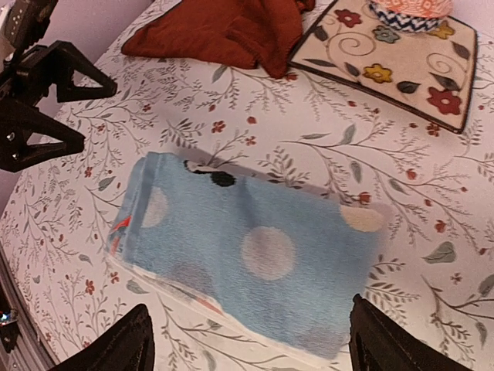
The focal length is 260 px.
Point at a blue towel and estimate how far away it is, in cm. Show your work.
Position in the image: (275, 251)
Edges: (220, 307), (265, 181)
Apparent size = √((265 - 220)² + (307 - 181)²) = 134 px
Physical size ≈ 11.3 cm
Depth = focal length × physical size / apparent size = 260 × 11.3 / 134 = 21.9 cm
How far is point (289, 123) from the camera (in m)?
0.268
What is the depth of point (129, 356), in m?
0.072
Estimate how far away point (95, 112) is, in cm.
38.3
